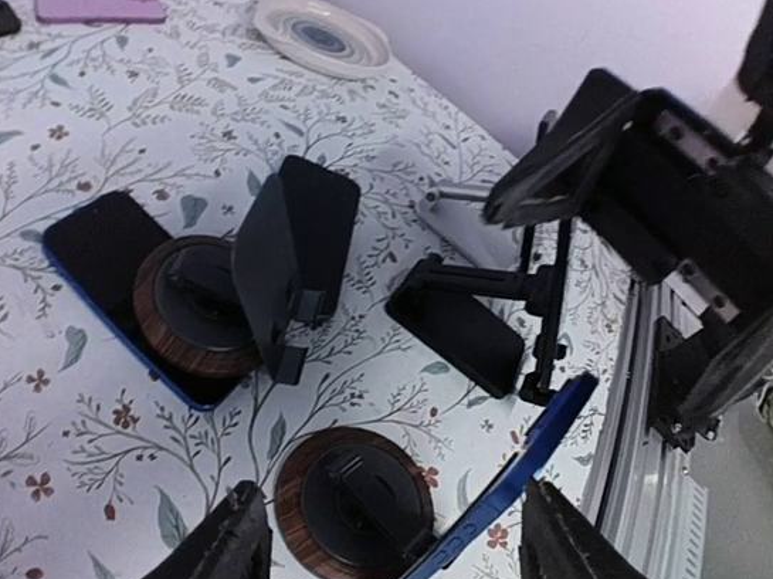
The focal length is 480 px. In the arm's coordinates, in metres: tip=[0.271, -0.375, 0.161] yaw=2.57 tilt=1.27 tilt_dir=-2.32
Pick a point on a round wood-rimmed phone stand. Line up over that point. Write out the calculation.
Round wood-rimmed phone stand: at (331, 537)
Going straight down, the gripper lands at: (238, 571)
Offset right in the image ≈ 0.042 m
Offset up in the image ≈ 0.023 m
Image right, in the arm's axes = (cos(yaw), sin(yaw)) = (cos(2.57), sin(2.57)) = (-0.841, 0.541)
Image up, in the arm's axes = (-sin(yaw), cos(yaw)) = (-0.541, -0.841)
Move = offset right × image right + offset up × image up = 0.042 × (-0.841, 0.541) + 0.023 × (-0.541, -0.841) = (-0.048, 0.003) m
New position = tip + move = (0.271, -0.375) + (-0.048, 0.003) = (0.223, -0.372) m
Length of the move = √((-0.048)² + 0.003²) = 0.048 m
Lined up to begin with (within 0.02 m)? 0.048 ≥ 0.02, so no
